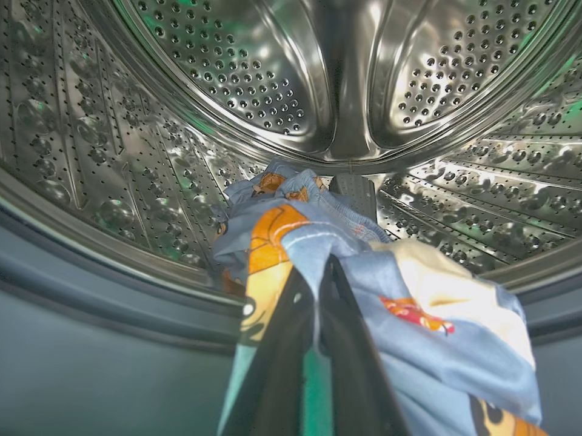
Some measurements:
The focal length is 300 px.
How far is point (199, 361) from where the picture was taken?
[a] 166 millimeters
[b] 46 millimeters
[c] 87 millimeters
a
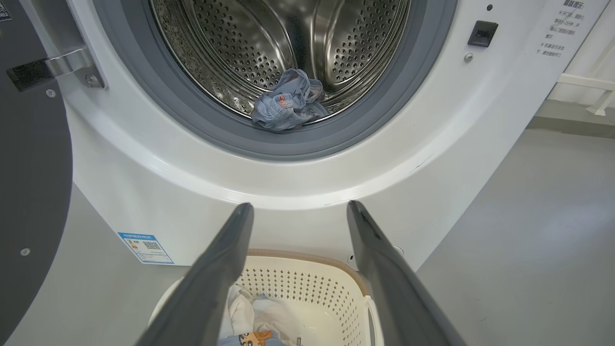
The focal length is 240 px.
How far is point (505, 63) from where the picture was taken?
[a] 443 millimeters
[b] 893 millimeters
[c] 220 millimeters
c
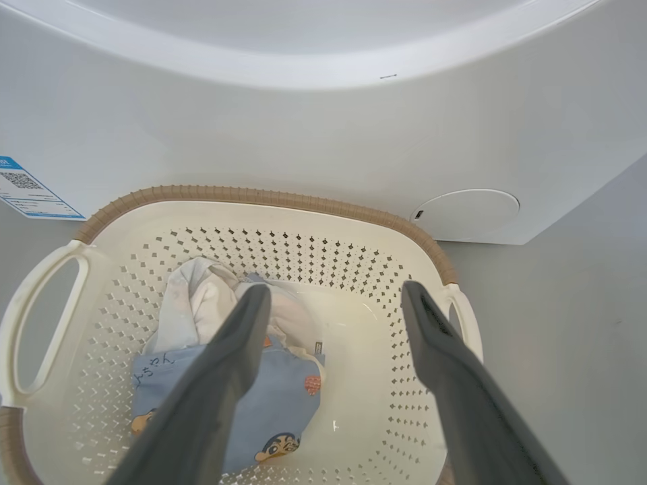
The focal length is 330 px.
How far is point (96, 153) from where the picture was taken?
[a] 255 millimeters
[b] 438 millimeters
a
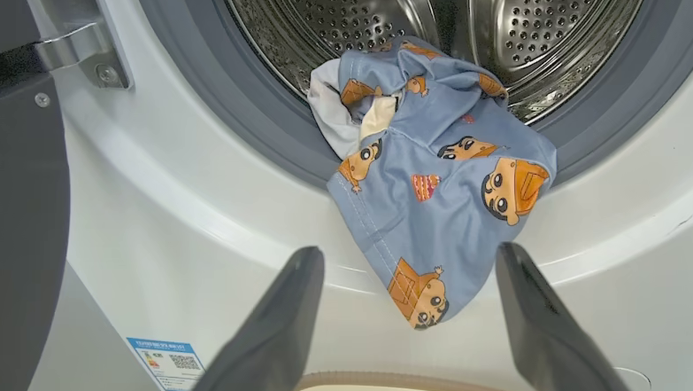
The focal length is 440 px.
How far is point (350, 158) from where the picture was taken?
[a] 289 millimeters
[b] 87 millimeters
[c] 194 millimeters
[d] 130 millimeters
a
